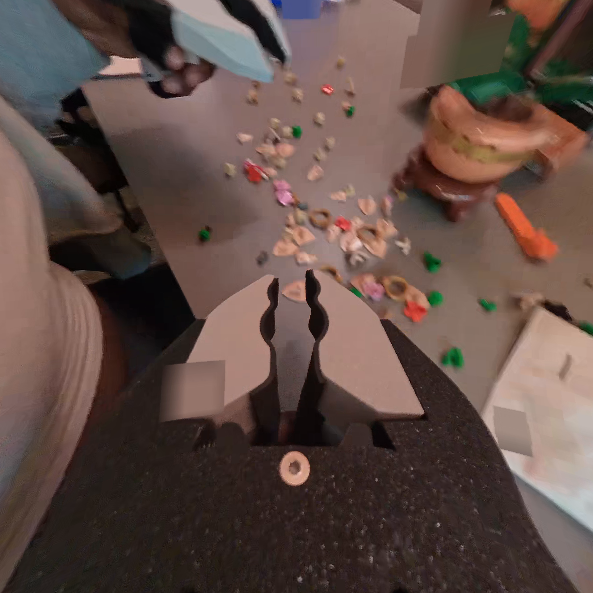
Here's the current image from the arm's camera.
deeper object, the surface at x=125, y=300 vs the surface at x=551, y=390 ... the surface at x=125, y=300
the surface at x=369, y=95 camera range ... 309 mm
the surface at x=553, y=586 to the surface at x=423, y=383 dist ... 38 mm
